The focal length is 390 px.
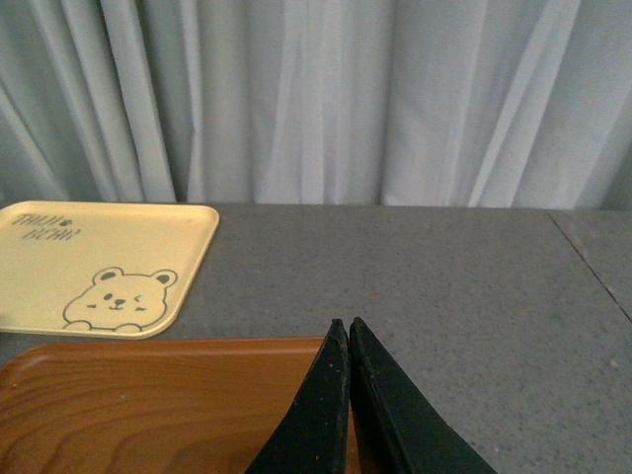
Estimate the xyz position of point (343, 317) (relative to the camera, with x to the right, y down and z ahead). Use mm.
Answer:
(27, 77, 399)

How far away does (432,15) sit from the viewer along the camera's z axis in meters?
0.406

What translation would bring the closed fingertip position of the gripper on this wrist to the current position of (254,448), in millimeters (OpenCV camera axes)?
(-54, 131, 190)

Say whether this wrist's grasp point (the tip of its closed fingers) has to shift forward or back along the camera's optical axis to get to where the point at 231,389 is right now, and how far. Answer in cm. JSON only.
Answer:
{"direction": "forward", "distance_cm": 23.0}

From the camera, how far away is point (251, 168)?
21.86 inches

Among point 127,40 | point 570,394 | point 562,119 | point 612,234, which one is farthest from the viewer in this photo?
point 612,234

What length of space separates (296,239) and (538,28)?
350mm

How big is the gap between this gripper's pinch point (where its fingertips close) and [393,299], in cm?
33.1

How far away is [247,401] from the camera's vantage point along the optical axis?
0.321 meters

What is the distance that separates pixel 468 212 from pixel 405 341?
26.5cm

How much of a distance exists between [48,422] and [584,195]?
683mm

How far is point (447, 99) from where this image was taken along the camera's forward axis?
45.2 centimetres

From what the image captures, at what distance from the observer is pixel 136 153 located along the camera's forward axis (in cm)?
55.0

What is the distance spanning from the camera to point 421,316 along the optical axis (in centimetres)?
40.0

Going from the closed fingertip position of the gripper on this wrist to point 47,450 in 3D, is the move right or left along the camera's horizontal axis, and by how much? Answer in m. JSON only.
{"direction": "left", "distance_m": 0.209}

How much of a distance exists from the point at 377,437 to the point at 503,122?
1.603 ft

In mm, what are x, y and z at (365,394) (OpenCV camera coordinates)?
(10, 30, 78)

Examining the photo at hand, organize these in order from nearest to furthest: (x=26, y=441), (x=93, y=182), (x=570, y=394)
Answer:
(x=26, y=441) < (x=570, y=394) < (x=93, y=182)

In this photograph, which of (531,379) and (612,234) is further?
(612,234)

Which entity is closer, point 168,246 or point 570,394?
point 570,394

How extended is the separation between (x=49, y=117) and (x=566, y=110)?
66.8 cm

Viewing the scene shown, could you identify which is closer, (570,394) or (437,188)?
(570,394)

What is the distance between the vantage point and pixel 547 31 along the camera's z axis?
401 millimetres

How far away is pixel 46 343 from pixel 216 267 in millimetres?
180

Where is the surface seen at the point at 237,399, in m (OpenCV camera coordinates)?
(-0.065, 0.130, 0.322)

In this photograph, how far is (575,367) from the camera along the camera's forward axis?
1.150ft

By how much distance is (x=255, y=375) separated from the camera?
0.341 metres
